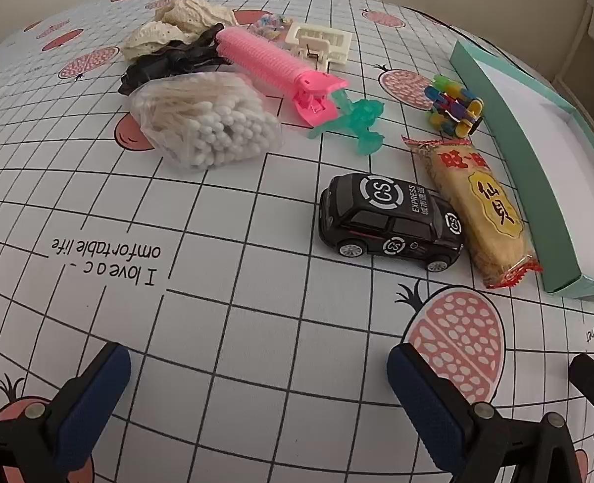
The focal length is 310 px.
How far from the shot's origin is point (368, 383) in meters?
0.111

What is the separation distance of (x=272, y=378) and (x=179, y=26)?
27.5 centimetres

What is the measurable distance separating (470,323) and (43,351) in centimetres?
20.4

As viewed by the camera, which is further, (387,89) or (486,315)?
(387,89)

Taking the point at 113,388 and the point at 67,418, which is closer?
the point at 67,418

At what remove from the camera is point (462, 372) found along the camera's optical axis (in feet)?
0.381

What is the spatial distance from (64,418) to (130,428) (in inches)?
1.85

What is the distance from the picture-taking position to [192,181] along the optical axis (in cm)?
15.1

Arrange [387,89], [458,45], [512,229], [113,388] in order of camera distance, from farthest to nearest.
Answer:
[458,45] > [387,89] > [512,229] > [113,388]

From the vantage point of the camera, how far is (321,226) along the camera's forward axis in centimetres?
13.4

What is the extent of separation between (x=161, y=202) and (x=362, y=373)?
0.124 meters

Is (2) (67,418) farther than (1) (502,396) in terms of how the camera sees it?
No

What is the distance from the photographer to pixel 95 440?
62mm

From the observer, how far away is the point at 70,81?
0.683ft

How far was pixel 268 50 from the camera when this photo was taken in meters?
0.173

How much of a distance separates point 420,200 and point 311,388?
0.089 metres

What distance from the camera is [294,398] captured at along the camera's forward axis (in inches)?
4.14

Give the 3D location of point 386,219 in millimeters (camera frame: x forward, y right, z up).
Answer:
(119, 36, 9)

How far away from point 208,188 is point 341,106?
0.105 metres

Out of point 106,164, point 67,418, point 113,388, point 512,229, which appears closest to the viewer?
point 67,418

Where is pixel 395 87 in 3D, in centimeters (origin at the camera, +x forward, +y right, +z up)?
(22.5, 8.6, 12.9)

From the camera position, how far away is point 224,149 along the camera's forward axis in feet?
0.480

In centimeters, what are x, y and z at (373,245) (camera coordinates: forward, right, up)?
(12.9, 3.3, -0.1)
